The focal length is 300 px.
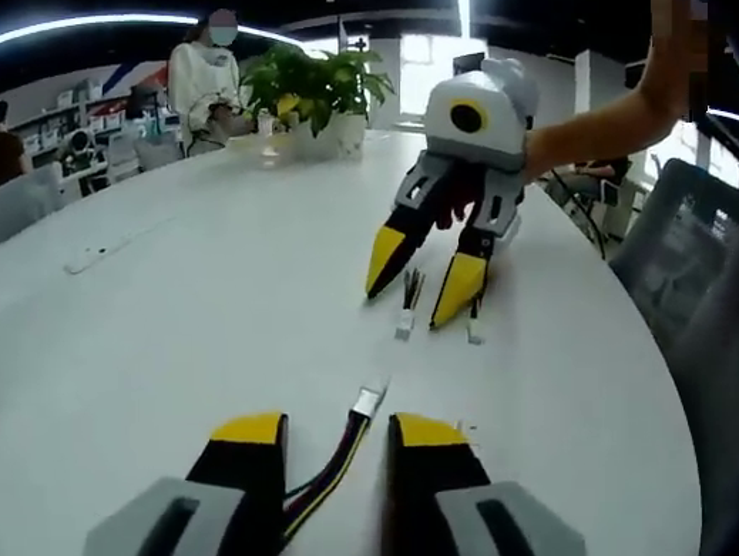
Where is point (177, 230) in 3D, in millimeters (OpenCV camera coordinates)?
(-238, -60, 316)

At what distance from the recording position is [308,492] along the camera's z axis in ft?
0.305

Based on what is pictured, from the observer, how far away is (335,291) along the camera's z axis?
0.709ft

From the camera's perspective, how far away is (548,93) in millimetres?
3743

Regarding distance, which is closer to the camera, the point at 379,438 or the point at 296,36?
the point at 379,438

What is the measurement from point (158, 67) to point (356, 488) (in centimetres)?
648.0

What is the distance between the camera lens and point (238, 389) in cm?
13.5

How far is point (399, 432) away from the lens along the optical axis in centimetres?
9.9

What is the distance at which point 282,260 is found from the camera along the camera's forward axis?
255 millimetres

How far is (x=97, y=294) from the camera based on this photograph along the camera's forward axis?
0.190 meters

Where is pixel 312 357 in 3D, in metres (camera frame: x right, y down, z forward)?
(-0.031, 0.044, 0.160)

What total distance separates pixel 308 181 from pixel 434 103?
36.2cm

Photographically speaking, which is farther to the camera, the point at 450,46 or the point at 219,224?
the point at 450,46

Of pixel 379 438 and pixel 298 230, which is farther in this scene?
pixel 298 230

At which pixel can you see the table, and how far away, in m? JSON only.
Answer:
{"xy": [175, 292], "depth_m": 0.203}

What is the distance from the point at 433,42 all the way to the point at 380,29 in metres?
0.958

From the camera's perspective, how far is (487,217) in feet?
0.639

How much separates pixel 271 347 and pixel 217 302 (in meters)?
0.066
